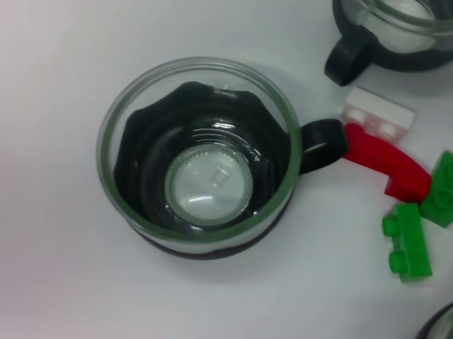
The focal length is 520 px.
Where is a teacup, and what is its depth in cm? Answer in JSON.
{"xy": [201, 159], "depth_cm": 24.3}
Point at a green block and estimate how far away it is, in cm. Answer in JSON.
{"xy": [410, 241], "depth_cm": 22.6}
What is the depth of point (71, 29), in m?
0.269
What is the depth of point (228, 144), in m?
0.242
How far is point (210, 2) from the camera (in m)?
0.280
